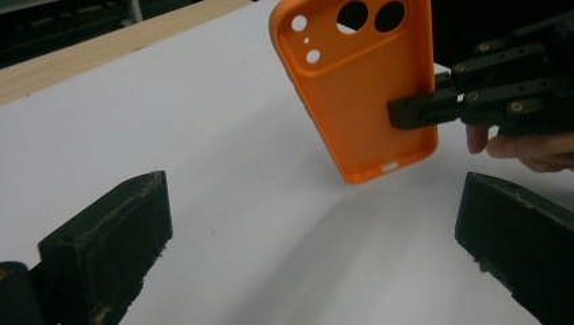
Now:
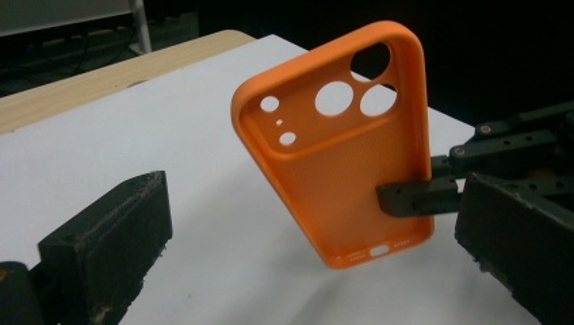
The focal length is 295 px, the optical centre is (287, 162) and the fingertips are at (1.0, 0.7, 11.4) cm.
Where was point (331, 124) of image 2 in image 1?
[349, 41]
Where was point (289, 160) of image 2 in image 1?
[314, 77]
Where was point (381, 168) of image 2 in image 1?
[391, 83]
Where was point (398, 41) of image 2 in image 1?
out of view
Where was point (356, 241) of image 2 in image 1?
[371, 158]
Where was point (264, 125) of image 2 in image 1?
[294, 43]
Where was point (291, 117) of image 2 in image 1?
[317, 35]
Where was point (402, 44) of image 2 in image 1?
out of view
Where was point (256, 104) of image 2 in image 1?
[288, 24]
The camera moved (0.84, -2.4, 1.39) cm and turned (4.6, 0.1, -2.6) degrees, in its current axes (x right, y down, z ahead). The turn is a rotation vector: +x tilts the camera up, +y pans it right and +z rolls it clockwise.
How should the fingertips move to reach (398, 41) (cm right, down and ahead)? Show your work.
In image 1: out of view, so can't triangulate
Depth by eye ~ 10.8 cm
Right of the camera = (x - centre x) * depth / focal length = (398 - 287) * 10.8 / 295 = 4.1 cm
Down from the camera = (y - centre y) * depth / focal length = (41 - 162) * 10.8 / 295 = -4.4 cm
From the fingertips = (right, down, depth) - fingertips = (4.1, -4.4, 10.8) - (1.0, 0.7, 11.4) = (3.1, -5.1, -0.6) cm
Between the fingers? no
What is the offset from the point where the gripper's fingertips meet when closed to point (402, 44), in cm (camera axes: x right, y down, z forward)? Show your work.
In image 1: out of view, so can't triangulate
Depth by eye ~ 10.8 cm
Right of the camera = (x - centre x) * depth / focal length = (402 - 287) * 10.8 / 295 = 4.2 cm
Down from the camera = (y - centre y) * depth / focal length = (44 - 162) * 10.8 / 295 = -4.3 cm
From the fingertips = (right, down, depth) - fingertips = (4.2, -4.3, 10.8) - (1.0, 0.7, 11.4) = (3.2, -5.0, -0.6) cm
Between the fingers? no
